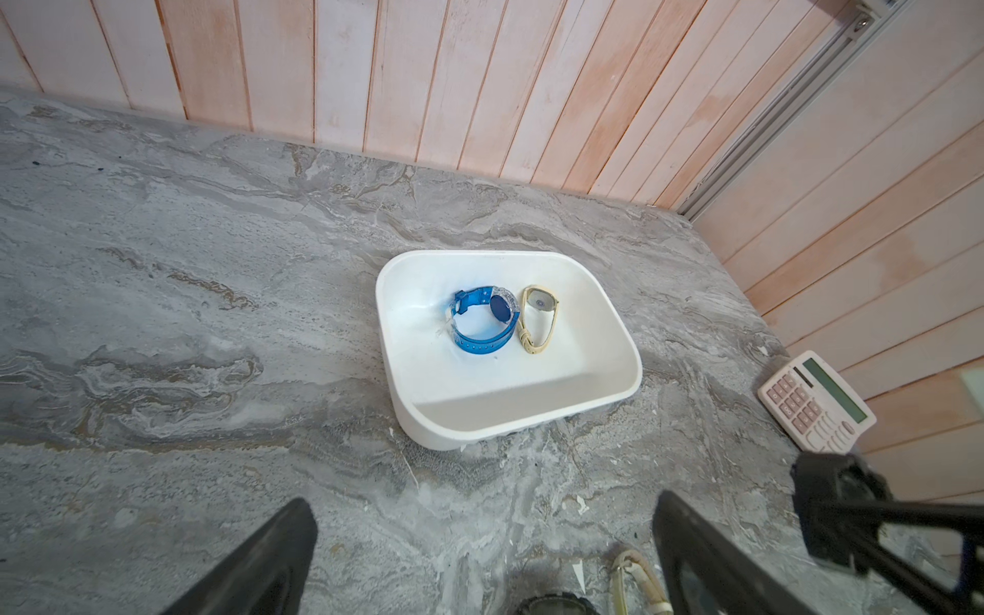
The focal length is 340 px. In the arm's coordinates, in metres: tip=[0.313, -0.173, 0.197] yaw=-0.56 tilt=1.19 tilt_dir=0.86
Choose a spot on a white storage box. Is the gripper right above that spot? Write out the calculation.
White storage box: at (466, 398)
Spot straight below the gripper: (387, 573)
Offset right in the image ≈ 0.048 m
Offset up in the image ≈ 0.122 m
Image right, in the arm's axes = (cos(yaw), sin(yaw)) = (cos(-0.56), sin(-0.56)) = (0.847, -0.531)
Image up, in the arm's axes = (-sin(yaw), cos(yaw)) = (0.531, 0.847)
Move = offset right × image right + offset up × image up = 0.048 × (0.847, -0.531) + 0.122 × (0.531, 0.847) = (0.105, 0.078) m
Goal = tip + move = (0.313, -0.173) + (0.105, 0.078) = (0.418, -0.095) m
Length of the move = √(0.105² + 0.078²) = 0.131 m
Lined up (within 0.02 m)? 0.131 ≥ 0.02, so no
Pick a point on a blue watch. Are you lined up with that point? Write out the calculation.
Blue watch: at (497, 298)
Spot straight below the gripper: (387, 573)
Offset right in the image ≈ 0.068 m
Offset up in the image ≈ 0.216 m
Image right, in the arm's axes = (cos(yaw), sin(yaw)) = (cos(-0.56), sin(-0.56)) = (0.847, -0.531)
Image up, in the arm's axes = (-sin(yaw), cos(yaw)) = (0.531, 0.847)
Move = offset right × image right + offset up × image up = 0.068 × (0.847, -0.531) + 0.216 × (0.531, 0.847) = (0.172, 0.147) m
Goal = tip + move = (0.313, -0.173) + (0.172, 0.147) = (0.485, -0.026) m
Length of the move = √(0.172² + 0.147²) = 0.226 m
Lined up (within 0.02 m)? 0.226 ≥ 0.02, so no
